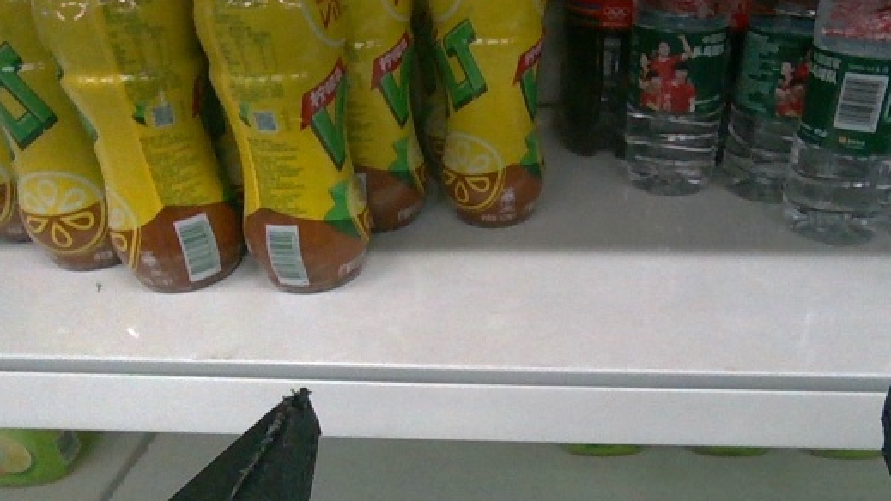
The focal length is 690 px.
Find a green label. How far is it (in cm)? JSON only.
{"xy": [864, 102], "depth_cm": 37.6}
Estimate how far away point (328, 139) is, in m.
0.341
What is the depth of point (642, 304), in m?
0.372
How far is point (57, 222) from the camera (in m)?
0.377
